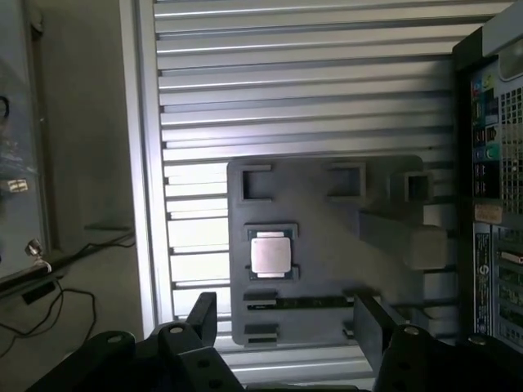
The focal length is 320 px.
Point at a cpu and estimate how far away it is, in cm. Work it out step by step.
Pixel: (270, 255)
Endpoints: (251, 256), (291, 256)
Span in the image = 291 - 251 = 40 px
True span: about 4.2 cm
Depth = focal length * true span / span in the image = 320 * 4.2 / 40 = 33.6 cm
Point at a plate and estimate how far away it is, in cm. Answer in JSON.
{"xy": [327, 245], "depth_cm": 35.2}
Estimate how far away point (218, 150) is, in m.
0.354
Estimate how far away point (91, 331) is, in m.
1.205
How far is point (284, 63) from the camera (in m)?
0.351
